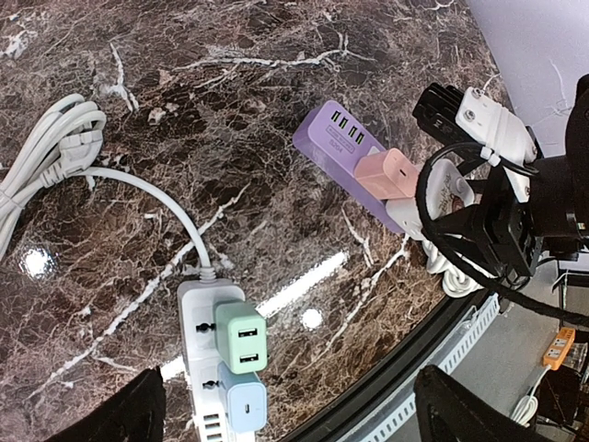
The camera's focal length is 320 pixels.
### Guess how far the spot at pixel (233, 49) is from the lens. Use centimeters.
I'd estimate 26.2 centimeters.

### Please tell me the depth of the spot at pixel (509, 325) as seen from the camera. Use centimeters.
I'd say 46.9 centimeters.

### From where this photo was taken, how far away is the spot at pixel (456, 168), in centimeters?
About 26.0 centimeters from the camera.

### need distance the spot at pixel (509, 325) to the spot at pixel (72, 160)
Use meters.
I'd say 0.677 meters.

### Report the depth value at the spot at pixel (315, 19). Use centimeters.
I'd estimate 29.9 centimeters.

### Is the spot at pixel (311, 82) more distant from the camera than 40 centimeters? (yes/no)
No.

